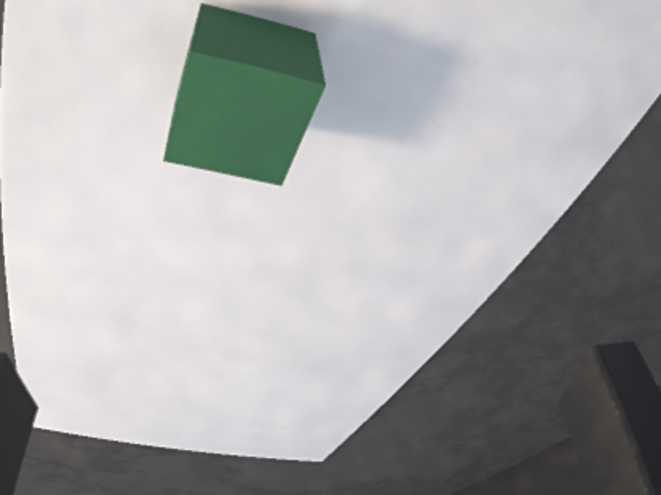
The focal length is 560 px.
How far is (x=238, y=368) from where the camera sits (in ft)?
1.240

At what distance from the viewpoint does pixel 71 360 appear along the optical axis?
354 millimetres

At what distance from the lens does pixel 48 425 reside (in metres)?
0.433

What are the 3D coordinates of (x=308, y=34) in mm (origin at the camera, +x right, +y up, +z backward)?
(-8, 81, -199)

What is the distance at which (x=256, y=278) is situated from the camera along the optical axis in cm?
30.7

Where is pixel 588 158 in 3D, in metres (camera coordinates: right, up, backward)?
(0.134, 0.046, -0.264)

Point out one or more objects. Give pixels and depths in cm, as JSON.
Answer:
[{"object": "block", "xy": [245, 96], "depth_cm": 17.5}]

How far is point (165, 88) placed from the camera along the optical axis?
21.2cm

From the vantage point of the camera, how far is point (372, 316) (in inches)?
13.64

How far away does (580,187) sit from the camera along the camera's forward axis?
0.916 ft

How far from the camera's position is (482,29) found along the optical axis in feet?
0.678

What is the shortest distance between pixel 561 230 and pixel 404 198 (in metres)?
0.106
